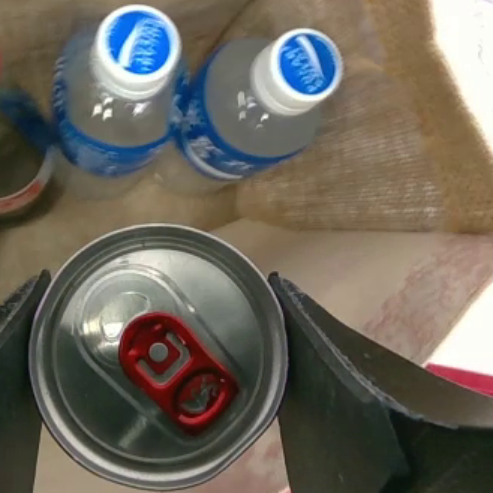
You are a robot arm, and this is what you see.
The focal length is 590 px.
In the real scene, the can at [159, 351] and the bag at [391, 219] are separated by 15.5 cm, point to point.
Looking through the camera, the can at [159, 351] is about 11.8 cm away.
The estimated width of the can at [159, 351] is 5.2 cm.
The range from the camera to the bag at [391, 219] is 24.0 cm.
